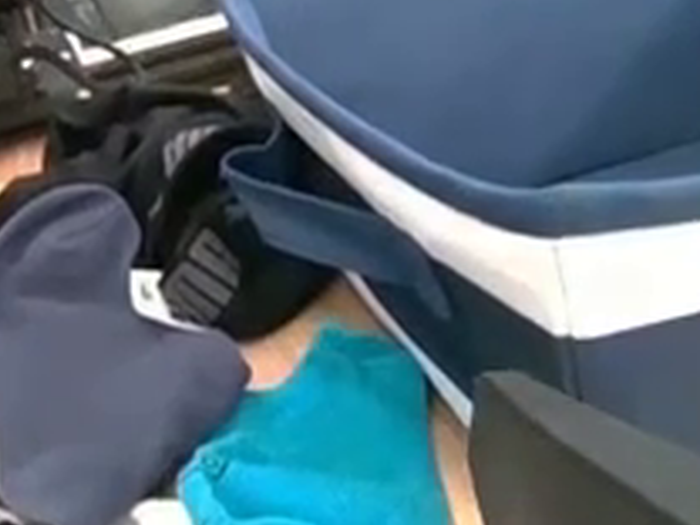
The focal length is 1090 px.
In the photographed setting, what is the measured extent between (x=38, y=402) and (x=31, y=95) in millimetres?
366

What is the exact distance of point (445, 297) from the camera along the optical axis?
30.9cm

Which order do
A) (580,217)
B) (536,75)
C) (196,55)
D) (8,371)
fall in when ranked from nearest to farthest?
(580,217), (8,371), (536,75), (196,55)

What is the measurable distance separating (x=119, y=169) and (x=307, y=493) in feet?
0.782

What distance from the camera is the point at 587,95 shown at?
521 mm

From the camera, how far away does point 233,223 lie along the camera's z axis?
1.468ft

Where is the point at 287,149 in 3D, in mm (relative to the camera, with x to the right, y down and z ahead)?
(-23, -40, 385)

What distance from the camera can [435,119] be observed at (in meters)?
0.494

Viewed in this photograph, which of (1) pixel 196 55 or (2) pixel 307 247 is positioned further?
(1) pixel 196 55

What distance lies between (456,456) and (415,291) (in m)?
0.072

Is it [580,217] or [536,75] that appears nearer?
[580,217]

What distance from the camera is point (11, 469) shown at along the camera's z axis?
0.359 m

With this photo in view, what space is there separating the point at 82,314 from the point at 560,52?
0.790 feet

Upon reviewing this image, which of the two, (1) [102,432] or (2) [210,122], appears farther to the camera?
(2) [210,122]

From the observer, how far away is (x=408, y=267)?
12.34 inches

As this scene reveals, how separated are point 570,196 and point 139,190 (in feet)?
1.017

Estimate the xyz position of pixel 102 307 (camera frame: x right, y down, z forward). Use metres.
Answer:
(-0.106, 0.020, 0.458)

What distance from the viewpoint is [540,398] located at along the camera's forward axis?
103 mm

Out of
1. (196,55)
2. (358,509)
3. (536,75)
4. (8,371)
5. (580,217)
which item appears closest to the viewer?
(580,217)

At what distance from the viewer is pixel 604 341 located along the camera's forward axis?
242 mm

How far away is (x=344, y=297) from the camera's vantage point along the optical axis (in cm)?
47.7

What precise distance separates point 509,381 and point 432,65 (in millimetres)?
391

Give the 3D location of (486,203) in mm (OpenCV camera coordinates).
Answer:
(28, -13, 245)
